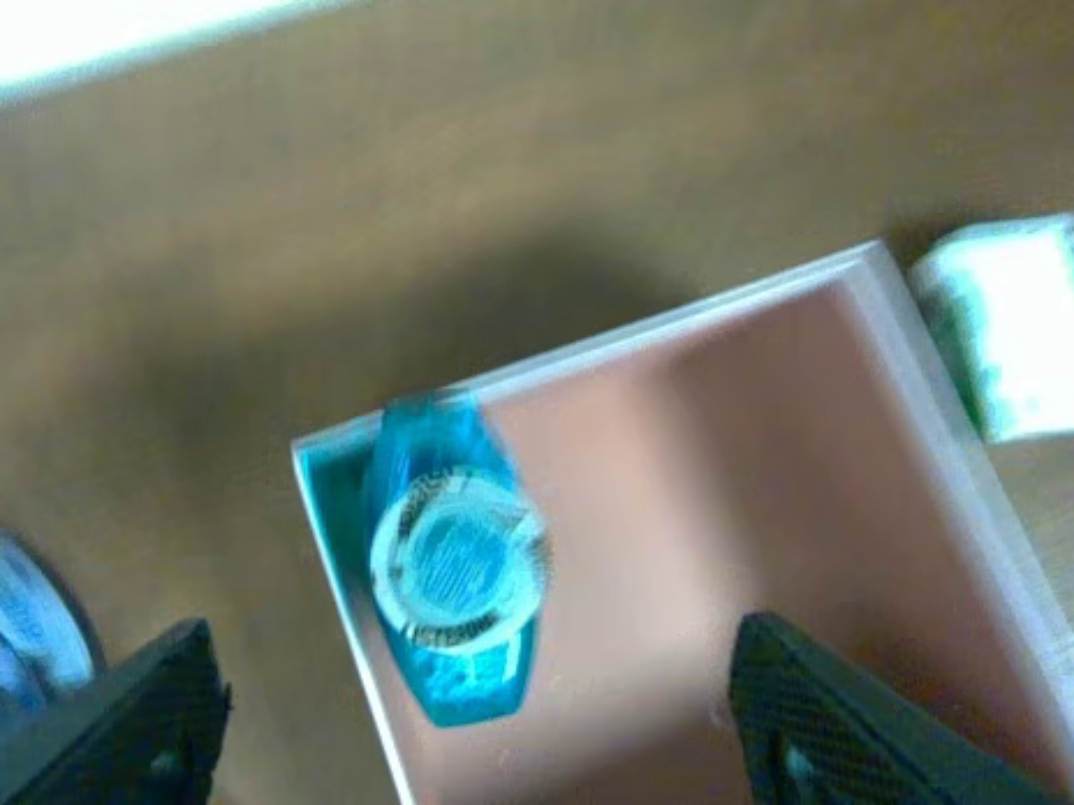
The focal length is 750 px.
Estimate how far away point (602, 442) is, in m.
0.316
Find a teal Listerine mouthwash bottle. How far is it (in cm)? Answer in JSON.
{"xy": [461, 551], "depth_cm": 13.0}
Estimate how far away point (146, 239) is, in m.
0.320
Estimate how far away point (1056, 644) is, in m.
0.315
